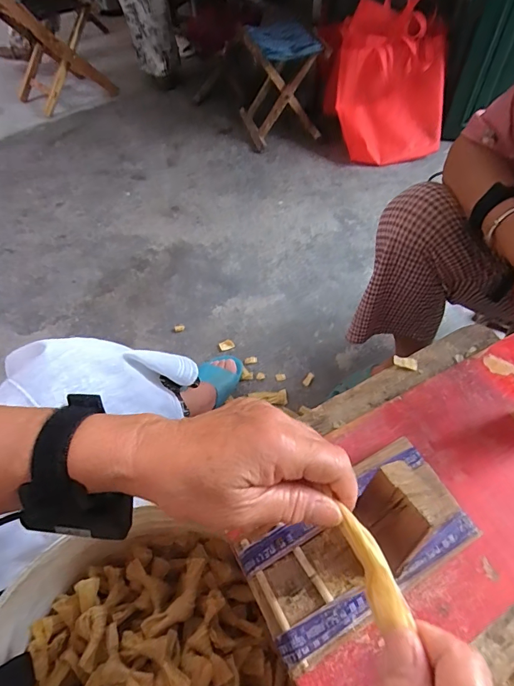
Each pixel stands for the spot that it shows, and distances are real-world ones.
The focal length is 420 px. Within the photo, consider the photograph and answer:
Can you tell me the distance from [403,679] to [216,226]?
3.913 ft

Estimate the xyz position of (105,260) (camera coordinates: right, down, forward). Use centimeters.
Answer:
(-42.6, -23.2, 117.0)

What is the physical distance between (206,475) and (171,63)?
2.113 meters

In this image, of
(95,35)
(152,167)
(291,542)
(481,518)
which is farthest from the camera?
(95,35)

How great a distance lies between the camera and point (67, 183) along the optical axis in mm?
1360

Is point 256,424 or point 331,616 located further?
point 331,616

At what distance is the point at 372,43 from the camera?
1364 millimetres

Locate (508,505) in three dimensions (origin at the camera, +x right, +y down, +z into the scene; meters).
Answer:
(0.199, 0.129, 0.330)

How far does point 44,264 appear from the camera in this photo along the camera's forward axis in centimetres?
114.0

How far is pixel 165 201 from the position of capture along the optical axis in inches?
51.50

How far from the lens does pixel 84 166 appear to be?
138.8 centimetres

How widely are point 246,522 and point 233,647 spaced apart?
24.4 centimetres

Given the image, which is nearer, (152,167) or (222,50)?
(152,167)

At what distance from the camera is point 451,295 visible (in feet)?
2.203

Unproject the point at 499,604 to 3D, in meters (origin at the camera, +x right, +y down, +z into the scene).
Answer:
(0.170, 0.183, 0.292)

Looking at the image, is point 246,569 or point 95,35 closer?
point 246,569

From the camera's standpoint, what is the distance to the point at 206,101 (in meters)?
1.733

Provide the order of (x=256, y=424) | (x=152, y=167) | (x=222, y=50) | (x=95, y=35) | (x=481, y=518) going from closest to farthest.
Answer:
(x=256, y=424) < (x=481, y=518) < (x=152, y=167) < (x=222, y=50) < (x=95, y=35)

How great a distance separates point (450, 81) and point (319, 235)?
854mm

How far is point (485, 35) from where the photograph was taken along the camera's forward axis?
131.8cm

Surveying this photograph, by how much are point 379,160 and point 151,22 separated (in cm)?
108.8

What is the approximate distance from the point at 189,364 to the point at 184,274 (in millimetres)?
616

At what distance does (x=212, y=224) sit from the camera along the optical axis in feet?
4.124
